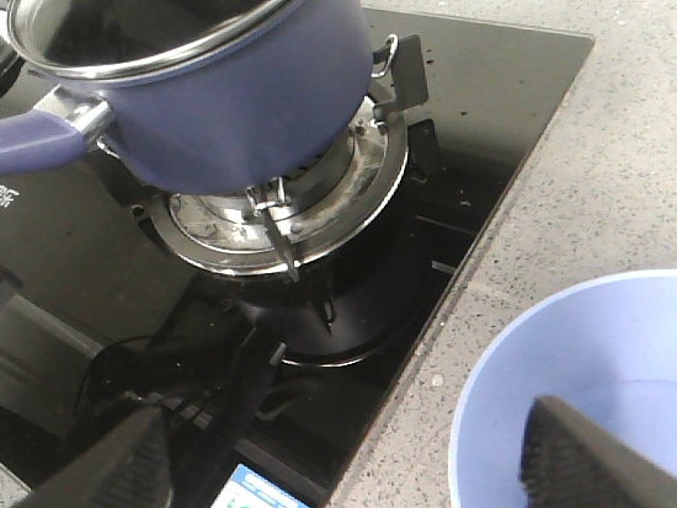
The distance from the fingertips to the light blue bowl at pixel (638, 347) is 18.3 cm.
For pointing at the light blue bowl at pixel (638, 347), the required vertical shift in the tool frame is down.
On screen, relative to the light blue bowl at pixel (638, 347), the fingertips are lower.
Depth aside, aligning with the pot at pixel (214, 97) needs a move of 5.7 cm to the left and 5.4 cm up.
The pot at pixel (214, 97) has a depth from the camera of 26.4 cm.
